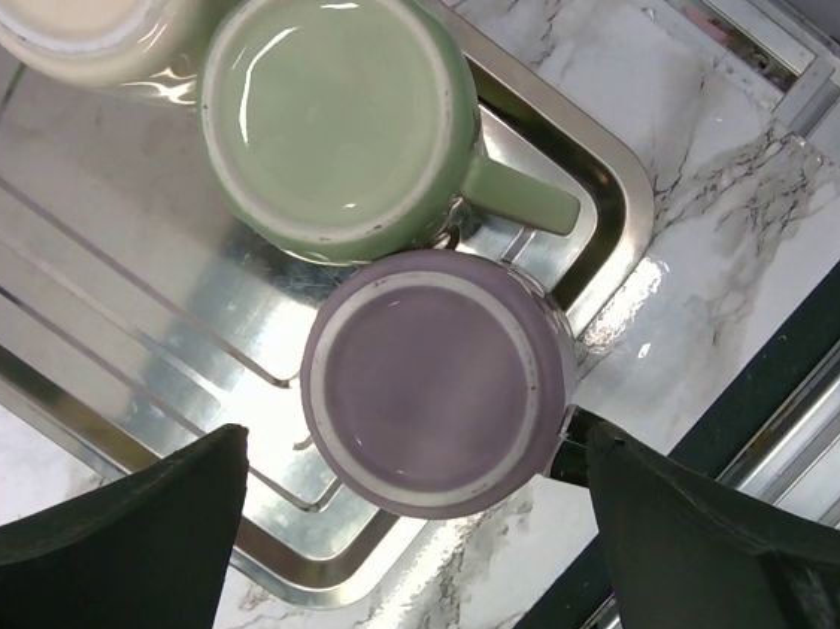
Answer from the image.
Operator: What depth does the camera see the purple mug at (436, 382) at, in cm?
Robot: 17.3 centimeters.
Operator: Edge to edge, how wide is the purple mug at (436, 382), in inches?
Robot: I'd put it at 3.1 inches.
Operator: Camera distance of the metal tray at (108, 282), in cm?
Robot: Its depth is about 26.9 centimeters.
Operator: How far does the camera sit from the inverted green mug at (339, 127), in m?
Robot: Close to 0.162 meters.
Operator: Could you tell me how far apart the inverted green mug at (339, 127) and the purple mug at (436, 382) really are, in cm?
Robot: I get 7.7 centimeters.
